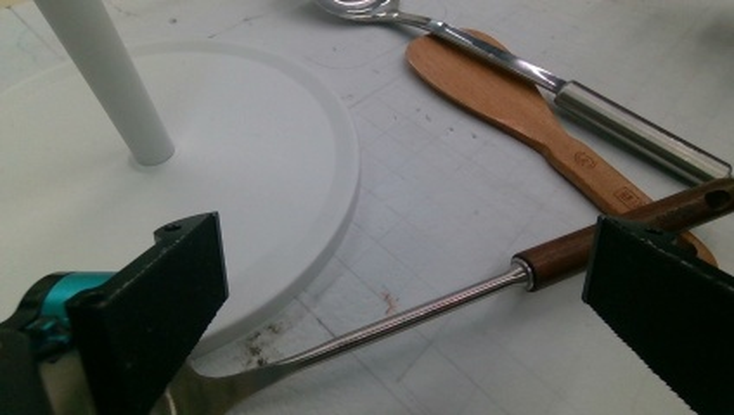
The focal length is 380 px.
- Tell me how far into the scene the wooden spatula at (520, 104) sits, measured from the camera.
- 9.5 inches
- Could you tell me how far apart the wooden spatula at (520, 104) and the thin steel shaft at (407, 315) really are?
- 6.5 inches
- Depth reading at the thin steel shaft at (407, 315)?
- 5.9 inches
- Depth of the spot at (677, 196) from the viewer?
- 7.1 inches
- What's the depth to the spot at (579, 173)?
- 8.0 inches
